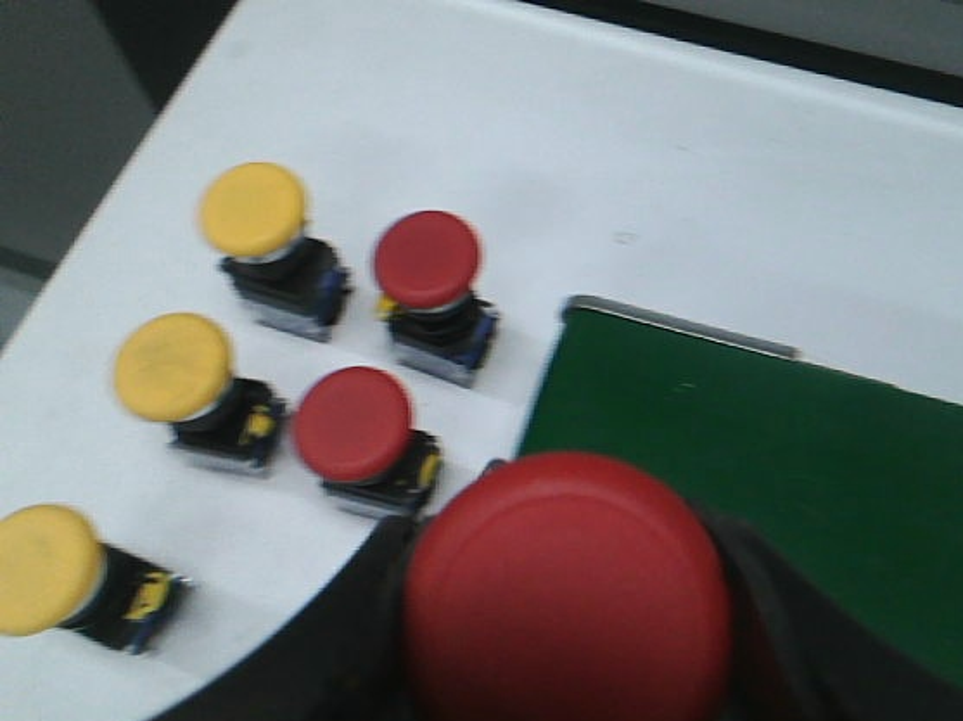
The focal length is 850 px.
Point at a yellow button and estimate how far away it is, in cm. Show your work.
Position in the image: (52, 554)
Edge pixels: (52, 505), (52, 625)
Span in pixels = 625 - 505 = 120 px
True span ≈ 3.5 cm
Distance from the camera = focal length × true span / span in pixels = 850 × 3.5 / 120 = 24.8 cm
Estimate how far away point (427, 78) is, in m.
0.42
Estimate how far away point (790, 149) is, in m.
0.40
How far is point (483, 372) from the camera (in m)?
0.35
